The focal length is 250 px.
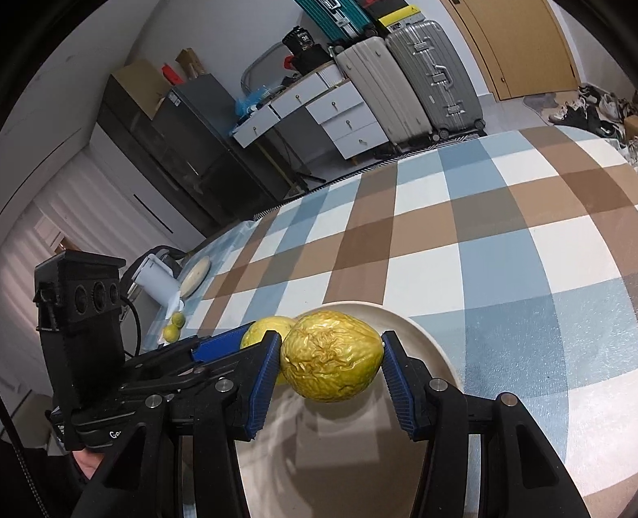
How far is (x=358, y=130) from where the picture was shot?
5.317 feet

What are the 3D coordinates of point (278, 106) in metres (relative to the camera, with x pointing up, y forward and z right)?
(1.163, 1.612, -0.313)

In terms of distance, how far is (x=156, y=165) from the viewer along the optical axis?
246.4cm

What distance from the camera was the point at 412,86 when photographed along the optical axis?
125.0 centimetres

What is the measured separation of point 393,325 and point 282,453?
0.442 feet

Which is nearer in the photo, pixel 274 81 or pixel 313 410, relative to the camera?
pixel 313 410

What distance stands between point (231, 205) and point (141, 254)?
1.861 metres

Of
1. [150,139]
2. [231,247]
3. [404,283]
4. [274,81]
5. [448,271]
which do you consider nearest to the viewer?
[448,271]

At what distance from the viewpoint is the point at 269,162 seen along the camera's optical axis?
2329 millimetres

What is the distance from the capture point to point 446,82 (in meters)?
1.121

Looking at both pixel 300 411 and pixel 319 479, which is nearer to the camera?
pixel 319 479

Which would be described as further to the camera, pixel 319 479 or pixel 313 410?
pixel 313 410

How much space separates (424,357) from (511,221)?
5.85 inches

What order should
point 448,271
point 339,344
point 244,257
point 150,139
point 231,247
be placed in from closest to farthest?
point 339,344, point 448,271, point 244,257, point 231,247, point 150,139

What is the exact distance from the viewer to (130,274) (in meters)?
1.696

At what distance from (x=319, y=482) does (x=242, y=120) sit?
231.6cm

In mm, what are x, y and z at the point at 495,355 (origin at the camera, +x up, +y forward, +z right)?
(-59, 117, 110)

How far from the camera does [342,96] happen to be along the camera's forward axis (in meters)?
1.442

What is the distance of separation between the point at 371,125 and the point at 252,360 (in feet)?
5.957

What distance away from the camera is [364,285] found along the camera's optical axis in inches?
9.19

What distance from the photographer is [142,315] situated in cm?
112.2

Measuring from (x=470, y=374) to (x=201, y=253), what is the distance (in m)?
1.387

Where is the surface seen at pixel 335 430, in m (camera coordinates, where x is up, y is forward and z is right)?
(-0.120, 0.144, 0.011)
